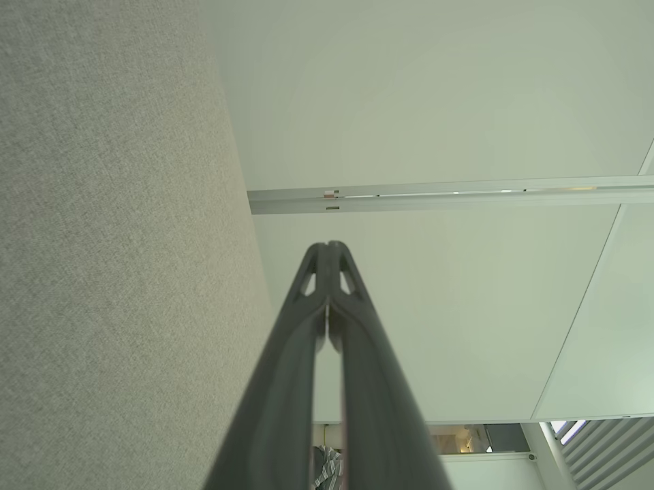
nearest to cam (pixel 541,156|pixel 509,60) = pixel 509,60
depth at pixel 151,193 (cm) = 23.4
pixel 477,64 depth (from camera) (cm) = 65.2
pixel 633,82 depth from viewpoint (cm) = 65.6
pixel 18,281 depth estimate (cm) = 14.3
